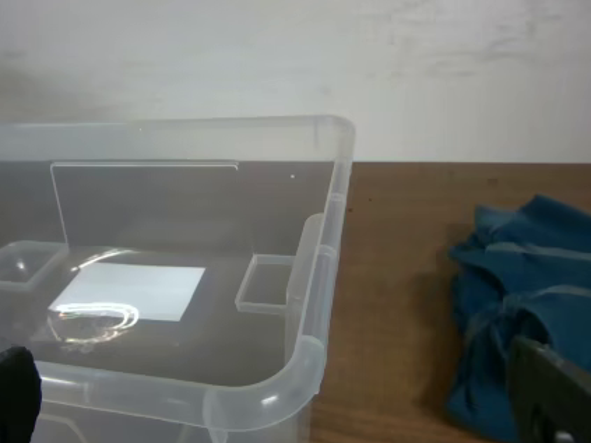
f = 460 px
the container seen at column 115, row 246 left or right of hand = left
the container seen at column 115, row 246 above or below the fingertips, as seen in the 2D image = above
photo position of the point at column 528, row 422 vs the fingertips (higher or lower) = lower
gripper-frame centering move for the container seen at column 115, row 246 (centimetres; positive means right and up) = -14.7, -16.5
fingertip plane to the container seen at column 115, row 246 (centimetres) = 34.1
